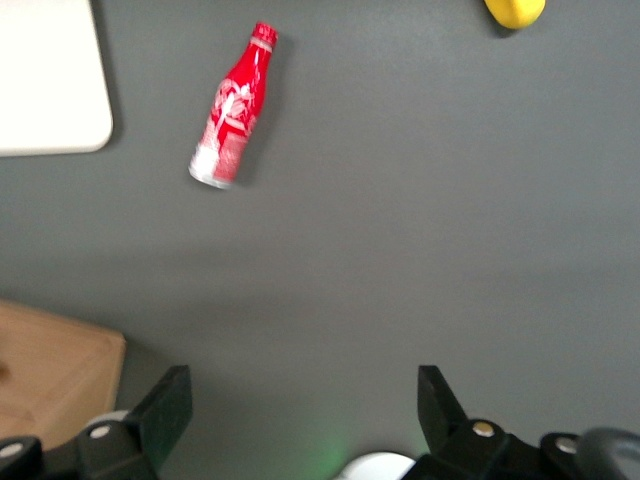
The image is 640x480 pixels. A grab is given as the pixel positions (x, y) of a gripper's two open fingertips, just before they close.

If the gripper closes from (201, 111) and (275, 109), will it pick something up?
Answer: Yes

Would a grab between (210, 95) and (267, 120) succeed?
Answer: Yes

